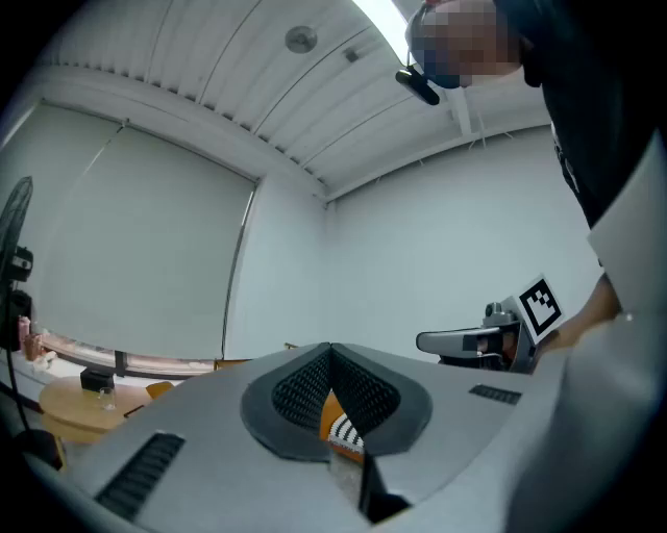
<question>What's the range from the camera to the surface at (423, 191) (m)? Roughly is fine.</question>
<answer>1.4 m.</answer>
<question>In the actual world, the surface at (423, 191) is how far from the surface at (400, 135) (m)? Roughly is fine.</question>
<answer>0.6 m.</answer>
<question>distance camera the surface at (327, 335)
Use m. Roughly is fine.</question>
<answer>1.7 m.</answer>
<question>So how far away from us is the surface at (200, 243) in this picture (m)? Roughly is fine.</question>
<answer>1.1 m.</answer>
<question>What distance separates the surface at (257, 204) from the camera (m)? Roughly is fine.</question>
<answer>1.4 m.</answer>
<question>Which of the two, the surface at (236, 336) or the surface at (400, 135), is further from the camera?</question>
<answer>The surface at (400, 135).</answer>
